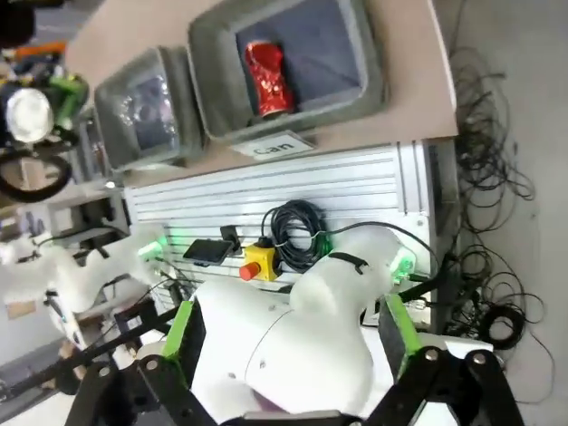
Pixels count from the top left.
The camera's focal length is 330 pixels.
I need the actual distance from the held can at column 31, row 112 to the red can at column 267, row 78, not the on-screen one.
Just about 0.336 m.
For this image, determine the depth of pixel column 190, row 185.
Pixel column 190, row 185 sits about 0.926 m away.
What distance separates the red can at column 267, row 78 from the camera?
Approximately 0.470 m.
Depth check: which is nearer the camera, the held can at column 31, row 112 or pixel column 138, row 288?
The held can at column 31, row 112 is in front.
